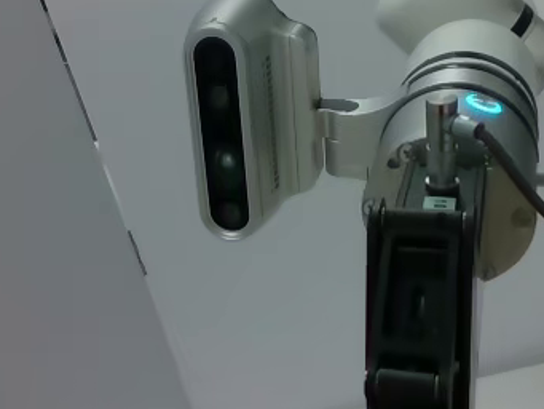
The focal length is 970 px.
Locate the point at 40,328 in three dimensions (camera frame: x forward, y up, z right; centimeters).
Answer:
(73.4, -9.3, -17.4)

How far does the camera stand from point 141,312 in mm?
895

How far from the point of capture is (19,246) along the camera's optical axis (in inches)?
29.04

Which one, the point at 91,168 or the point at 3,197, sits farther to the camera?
the point at 91,168

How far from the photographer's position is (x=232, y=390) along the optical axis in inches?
36.40

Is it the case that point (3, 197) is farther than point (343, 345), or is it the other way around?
point (343, 345)

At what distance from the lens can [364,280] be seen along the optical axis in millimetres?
871

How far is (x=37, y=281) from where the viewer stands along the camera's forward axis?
748 millimetres

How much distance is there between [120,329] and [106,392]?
6.8 centimetres

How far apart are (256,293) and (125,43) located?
258 mm

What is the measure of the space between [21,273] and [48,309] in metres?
0.039

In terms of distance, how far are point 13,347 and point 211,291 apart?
0.251m

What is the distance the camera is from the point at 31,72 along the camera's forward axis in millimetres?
829

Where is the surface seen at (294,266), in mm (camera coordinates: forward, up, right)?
(885, -55, 20)

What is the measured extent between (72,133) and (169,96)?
94 millimetres

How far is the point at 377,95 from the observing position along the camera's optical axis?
32.74 inches

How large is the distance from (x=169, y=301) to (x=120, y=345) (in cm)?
9.2

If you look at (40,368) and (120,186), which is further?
(120,186)

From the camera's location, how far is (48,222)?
0.788m

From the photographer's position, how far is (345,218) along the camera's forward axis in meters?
0.863

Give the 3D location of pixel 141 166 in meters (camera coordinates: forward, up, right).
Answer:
(0.900, 0.035, -0.122)
